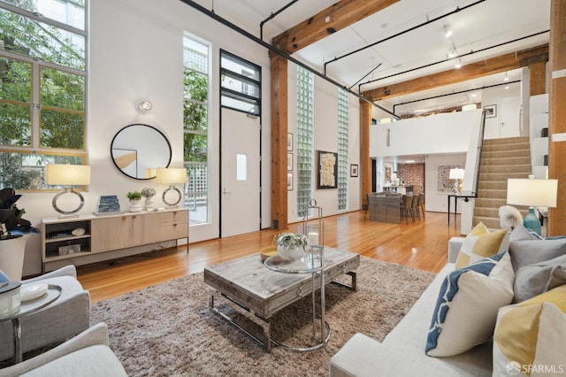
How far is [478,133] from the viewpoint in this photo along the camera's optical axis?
20.3 feet

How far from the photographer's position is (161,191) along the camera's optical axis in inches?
177

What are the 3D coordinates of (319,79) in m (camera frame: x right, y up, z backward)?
(1.16, 3.44, -8.05)

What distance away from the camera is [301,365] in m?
1.73

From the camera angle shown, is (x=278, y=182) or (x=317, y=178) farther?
(x=317, y=178)

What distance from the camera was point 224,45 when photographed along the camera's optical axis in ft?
17.6

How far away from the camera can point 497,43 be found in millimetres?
6633

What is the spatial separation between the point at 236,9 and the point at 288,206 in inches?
185

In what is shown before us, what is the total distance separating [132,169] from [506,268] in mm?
4626

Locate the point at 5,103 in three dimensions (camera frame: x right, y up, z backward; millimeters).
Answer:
(-3436, 1058, -3162)

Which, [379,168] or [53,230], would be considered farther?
[379,168]

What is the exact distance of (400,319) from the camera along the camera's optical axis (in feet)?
7.45

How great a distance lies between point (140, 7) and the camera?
4164mm

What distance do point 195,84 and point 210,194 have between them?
2.19 meters

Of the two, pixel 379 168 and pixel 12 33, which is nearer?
pixel 12 33

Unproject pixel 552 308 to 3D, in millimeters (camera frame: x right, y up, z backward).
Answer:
(782, -348, -741)

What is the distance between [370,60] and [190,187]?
6274 mm

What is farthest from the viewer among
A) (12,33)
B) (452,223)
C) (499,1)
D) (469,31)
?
(452,223)

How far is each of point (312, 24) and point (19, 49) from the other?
16.0 ft

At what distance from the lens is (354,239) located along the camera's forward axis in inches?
208

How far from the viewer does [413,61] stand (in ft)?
25.0

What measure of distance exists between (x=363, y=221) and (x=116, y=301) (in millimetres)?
6272

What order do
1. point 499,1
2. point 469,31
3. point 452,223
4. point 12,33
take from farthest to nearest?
point 452,223
point 469,31
point 499,1
point 12,33
